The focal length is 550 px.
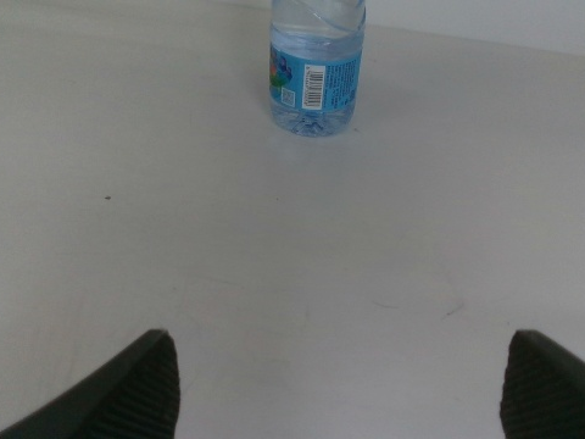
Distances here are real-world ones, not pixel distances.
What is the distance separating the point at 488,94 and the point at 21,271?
38.2 centimetres

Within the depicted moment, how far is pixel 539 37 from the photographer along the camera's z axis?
21.51 inches

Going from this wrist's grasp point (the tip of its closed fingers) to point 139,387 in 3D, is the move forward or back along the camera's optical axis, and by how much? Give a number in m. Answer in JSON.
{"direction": "back", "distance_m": 0.022}

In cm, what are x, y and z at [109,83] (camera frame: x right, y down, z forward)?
(-14.3, -10.6, 43.9)

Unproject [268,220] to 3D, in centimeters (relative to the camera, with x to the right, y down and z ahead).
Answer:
(-1.4, 0.0, 33.2)

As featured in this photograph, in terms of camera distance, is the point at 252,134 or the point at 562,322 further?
the point at 252,134

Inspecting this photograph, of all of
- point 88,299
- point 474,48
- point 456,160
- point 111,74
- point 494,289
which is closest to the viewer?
point 88,299

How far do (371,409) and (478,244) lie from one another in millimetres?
133

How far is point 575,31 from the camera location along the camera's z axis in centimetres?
53.6

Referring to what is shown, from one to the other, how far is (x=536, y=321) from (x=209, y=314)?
0.170 m

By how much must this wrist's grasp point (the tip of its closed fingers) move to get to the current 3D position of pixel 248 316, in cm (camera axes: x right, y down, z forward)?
(-3.4, 1.7, 15.9)

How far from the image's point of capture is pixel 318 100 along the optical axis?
378mm

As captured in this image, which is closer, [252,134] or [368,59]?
[252,134]

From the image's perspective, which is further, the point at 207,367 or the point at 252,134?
the point at 252,134

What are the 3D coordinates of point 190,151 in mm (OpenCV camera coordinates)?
(-69, -46, 380)

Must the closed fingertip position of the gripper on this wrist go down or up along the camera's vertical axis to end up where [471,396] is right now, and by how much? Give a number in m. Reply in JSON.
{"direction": "down", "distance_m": 0.050}

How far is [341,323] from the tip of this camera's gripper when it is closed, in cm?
16.2

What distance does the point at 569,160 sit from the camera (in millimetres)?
402

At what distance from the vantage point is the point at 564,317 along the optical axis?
289mm

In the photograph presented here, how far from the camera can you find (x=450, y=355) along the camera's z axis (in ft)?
0.876

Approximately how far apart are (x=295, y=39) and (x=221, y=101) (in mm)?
92

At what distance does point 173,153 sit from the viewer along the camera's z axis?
0.377 meters

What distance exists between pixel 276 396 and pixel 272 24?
24.9 centimetres

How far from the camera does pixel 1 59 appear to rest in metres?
0.457

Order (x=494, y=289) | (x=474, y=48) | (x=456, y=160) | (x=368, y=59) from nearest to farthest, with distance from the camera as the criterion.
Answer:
1. (x=494, y=289)
2. (x=456, y=160)
3. (x=368, y=59)
4. (x=474, y=48)

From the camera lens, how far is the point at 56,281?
11.33 inches

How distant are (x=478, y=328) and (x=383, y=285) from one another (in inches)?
2.10
